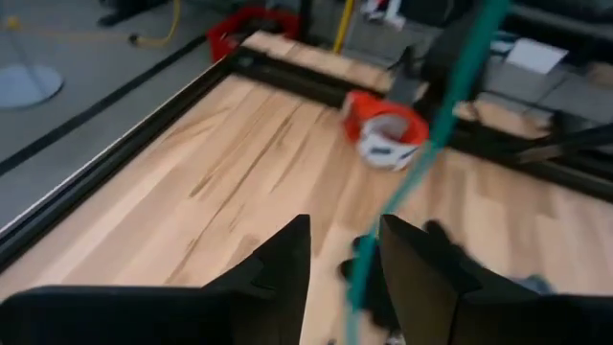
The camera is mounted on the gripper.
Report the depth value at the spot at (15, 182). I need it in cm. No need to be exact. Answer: 128cm
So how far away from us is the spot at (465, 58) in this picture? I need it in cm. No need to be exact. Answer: 40cm
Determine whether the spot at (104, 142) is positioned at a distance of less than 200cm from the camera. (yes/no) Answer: yes
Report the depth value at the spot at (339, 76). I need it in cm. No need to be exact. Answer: 61cm
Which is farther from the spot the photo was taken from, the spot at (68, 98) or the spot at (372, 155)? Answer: the spot at (68, 98)
